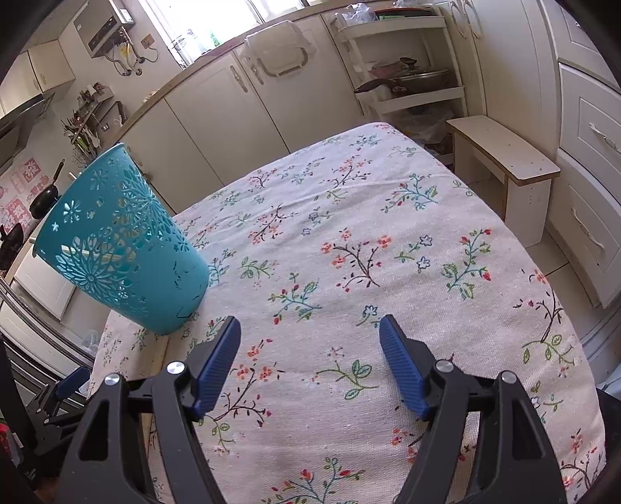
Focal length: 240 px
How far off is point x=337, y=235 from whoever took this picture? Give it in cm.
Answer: Around 19.6 centimeters.
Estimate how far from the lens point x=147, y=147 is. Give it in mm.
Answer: About 888 millimeters.
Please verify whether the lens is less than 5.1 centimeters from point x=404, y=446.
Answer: No
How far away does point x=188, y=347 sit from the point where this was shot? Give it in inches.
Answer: Approximately 7.3 inches.
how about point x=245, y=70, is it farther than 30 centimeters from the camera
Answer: Yes
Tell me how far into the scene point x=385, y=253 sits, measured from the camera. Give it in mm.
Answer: 163 millimeters, roughly.
